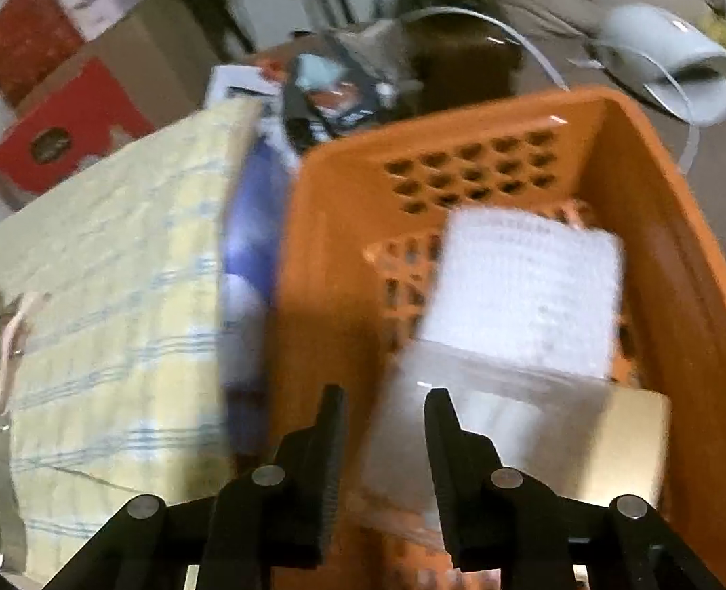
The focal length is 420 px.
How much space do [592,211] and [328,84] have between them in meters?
0.46

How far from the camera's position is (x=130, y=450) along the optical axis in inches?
6.55

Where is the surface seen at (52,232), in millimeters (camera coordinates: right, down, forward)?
(-312, -61, 330)

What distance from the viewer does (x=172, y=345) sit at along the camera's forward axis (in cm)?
19.5

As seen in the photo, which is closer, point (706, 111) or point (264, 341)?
point (264, 341)

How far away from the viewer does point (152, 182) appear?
0.29 m

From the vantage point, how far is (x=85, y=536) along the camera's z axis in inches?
5.95

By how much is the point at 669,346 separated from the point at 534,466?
10.6 cm

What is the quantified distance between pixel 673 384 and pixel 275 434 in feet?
0.72

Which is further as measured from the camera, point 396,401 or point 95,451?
point 396,401

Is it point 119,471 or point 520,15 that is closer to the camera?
point 119,471

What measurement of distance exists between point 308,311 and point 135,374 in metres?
0.10

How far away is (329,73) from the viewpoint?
22.89 inches

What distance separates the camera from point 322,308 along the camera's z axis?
246mm

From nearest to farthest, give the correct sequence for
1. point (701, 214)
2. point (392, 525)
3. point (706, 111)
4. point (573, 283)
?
point (701, 214) < point (392, 525) < point (573, 283) < point (706, 111)

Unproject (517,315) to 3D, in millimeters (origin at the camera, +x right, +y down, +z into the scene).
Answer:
(92, 12, 238)

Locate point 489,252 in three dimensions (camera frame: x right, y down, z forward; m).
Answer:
(0.081, -0.027, 0.259)

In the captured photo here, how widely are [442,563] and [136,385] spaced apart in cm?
19.1

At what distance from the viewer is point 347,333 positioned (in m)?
0.26

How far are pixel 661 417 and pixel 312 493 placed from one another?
0.489 feet

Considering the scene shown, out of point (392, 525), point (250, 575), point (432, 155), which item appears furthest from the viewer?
point (432, 155)

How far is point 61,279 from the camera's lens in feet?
0.91

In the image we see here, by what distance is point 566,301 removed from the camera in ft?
0.76
